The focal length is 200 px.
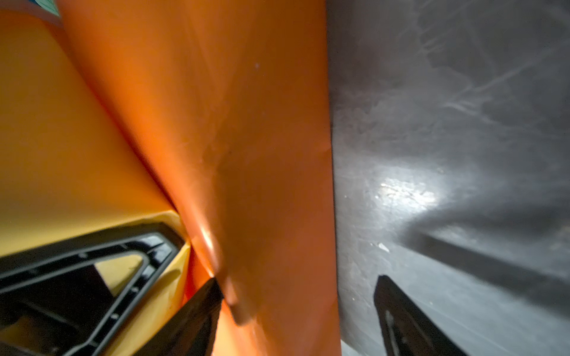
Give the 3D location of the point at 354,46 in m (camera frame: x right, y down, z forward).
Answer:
(0.023, -0.049, 0.082)

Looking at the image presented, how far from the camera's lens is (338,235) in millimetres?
132

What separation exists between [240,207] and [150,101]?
44 millimetres

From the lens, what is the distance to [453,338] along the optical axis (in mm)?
105

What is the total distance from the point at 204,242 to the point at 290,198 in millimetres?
38

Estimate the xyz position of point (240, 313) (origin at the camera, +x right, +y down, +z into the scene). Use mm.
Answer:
(-26, 59, 88)

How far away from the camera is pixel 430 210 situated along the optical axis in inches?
3.45

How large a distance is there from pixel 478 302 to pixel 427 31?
0.109 metres

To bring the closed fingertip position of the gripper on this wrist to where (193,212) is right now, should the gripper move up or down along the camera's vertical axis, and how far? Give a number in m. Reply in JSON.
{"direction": "up", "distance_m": 0.037}

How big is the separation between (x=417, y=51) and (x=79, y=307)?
165 mm

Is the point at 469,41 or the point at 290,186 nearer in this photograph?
the point at 469,41

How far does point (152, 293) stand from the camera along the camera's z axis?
0.092 m

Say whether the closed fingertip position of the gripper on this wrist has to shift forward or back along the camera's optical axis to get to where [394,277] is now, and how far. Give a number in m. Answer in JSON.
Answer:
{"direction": "forward", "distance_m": 0.021}

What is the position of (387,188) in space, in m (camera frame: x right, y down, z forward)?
(0.043, 0.007, 0.097)

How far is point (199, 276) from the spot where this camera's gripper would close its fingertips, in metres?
0.050

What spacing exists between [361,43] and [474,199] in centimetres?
7.2

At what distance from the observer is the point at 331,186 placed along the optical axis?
113 millimetres

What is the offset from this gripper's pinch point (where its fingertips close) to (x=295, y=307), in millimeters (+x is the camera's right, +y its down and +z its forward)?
(0, 18, 13)

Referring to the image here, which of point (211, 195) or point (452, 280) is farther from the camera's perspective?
point (452, 280)

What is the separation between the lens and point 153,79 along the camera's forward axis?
0.061m

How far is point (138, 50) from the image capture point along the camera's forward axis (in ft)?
0.192

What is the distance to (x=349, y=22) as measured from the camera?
0.080m

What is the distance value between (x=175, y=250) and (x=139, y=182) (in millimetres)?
32

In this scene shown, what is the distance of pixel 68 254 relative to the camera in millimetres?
72

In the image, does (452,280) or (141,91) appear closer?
(141,91)
